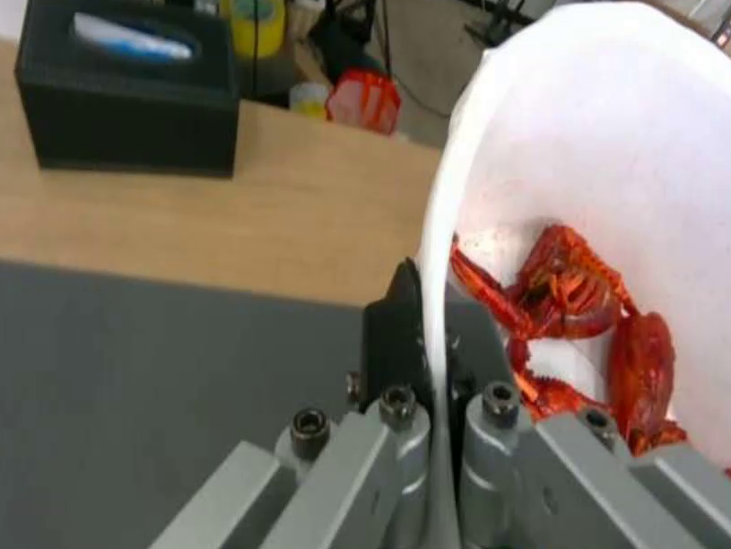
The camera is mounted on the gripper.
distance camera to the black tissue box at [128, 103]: 46.7 cm
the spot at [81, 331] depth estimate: 42.1 cm
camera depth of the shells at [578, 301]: 20.6 cm
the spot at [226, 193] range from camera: 55.9 cm
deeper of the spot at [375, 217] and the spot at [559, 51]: the spot at [375, 217]
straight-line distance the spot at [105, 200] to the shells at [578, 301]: 49.8 cm
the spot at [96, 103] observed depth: 45.7 cm
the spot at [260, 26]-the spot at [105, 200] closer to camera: the spot at [105, 200]
